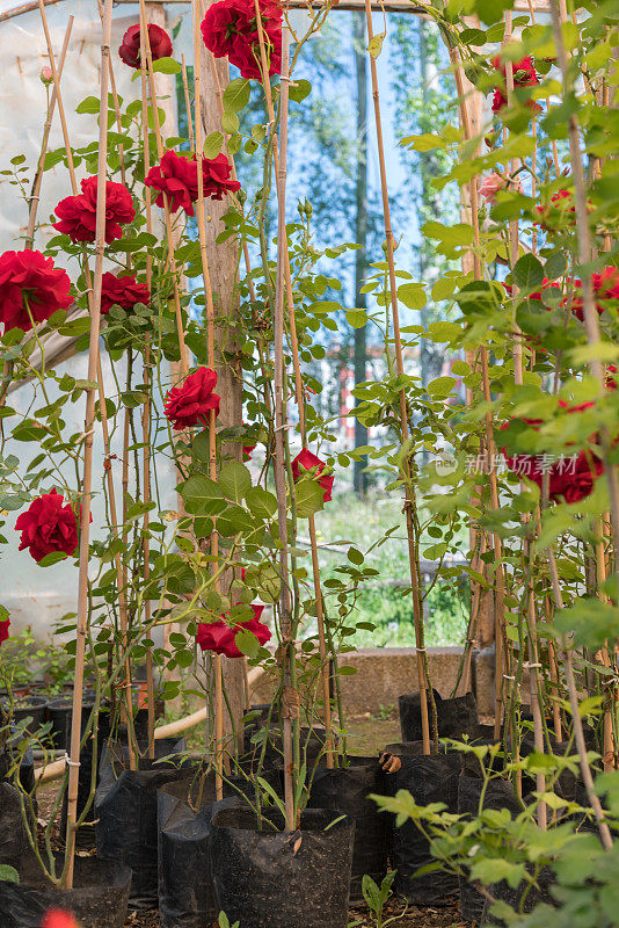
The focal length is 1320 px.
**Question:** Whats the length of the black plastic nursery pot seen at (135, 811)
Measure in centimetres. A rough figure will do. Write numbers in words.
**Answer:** Twenty-seven centimetres.

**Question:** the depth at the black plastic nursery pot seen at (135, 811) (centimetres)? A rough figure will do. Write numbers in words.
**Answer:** Two hundred twenty centimetres.

